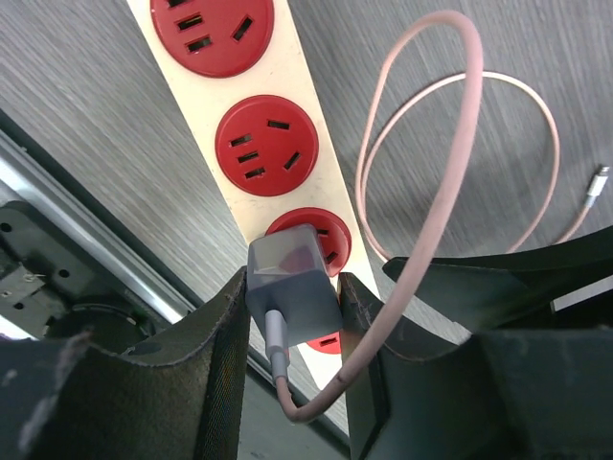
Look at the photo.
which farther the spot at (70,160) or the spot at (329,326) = The spot at (70,160).
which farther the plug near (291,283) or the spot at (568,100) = The spot at (568,100).
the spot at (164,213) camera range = 23.1 cm.
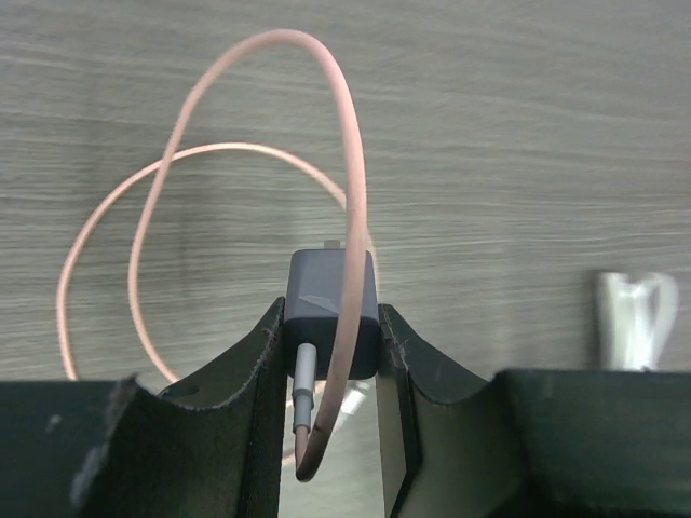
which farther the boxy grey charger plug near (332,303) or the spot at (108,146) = The spot at (108,146).
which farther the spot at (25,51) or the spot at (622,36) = The spot at (622,36).
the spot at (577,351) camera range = 32.9 cm.
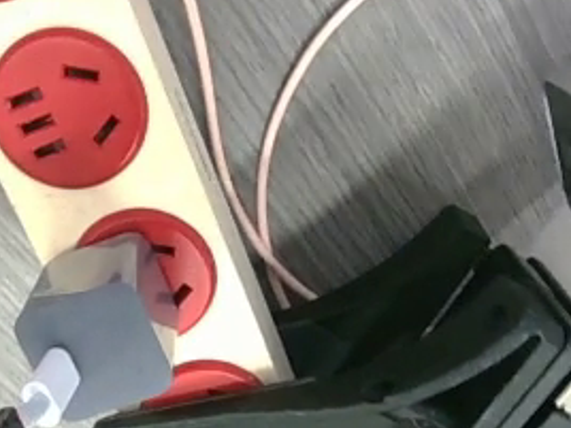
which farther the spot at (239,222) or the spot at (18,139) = The spot at (239,222).
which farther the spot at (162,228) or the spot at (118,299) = The spot at (162,228).
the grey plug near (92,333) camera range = 17.0 cm.
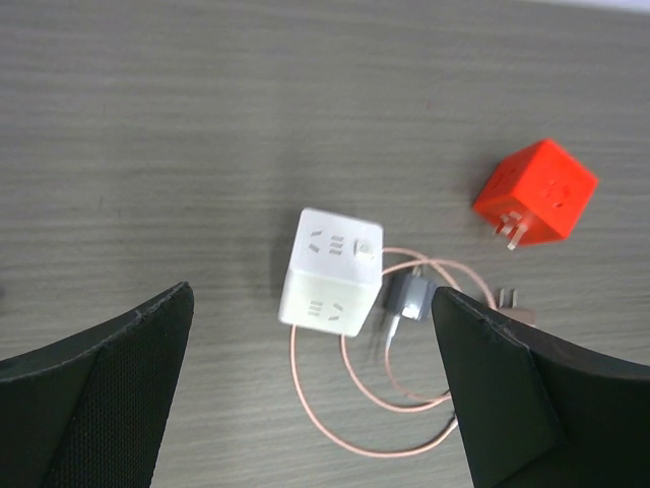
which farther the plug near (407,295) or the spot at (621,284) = The spot at (621,284).
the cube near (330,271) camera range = 24.8 cm.
